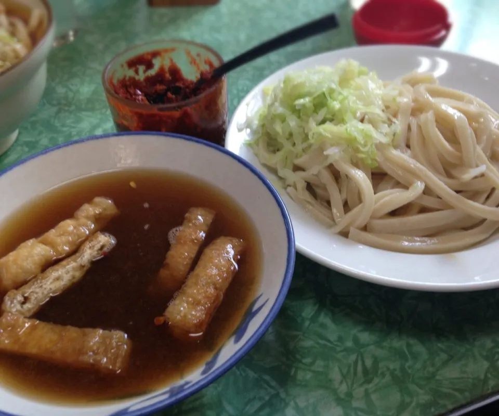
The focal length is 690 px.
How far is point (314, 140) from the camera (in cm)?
40.8
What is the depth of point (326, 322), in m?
0.353
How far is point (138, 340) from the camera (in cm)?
32.9
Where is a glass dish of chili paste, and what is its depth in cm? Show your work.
Position in the image: (168, 90)
Endpoints: (102, 74), (226, 105)
Apparent size = √((226 − 102)² + (105 − 74)²) = 128 px
Physical size ≈ 7.7 cm
Distance = focal length × physical size / apparent size = 690 × 7.7 / 128 = 41.5 cm
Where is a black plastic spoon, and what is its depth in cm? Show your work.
Position in the image: (274, 45)
Endpoints: (195, 83), (335, 17)
Apparent size = √((335 − 195)² + (83 − 17)²) = 155 px
Physical size ≈ 8.6 cm
Distance = focal length × physical size / apparent size = 690 × 8.6 / 155 = 38.3 cm
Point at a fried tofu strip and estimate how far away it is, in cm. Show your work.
Position in the image: (205, 288)
Endpoints: (175, 336), (234, 237)
Apparent size = √((234 − 175)² + (336 − 237)²) = 115 px
Physical size ≈ 5.6 cm
Distance = focal length × physical size / apparent size = 690 × 5.6 / 115 = 33.6 cm
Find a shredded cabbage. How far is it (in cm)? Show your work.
Position in the image: (324, 117)
Endpoints: (251, 133), (396, 102)
Apparent size = √((396 − 251)² + (133 − 102)²) = 148 px
Physical size ≈ 9.0 cm
Distance = focal length × physical size / apparent size = 690 × 9.0 / 148 = 42.0 cm
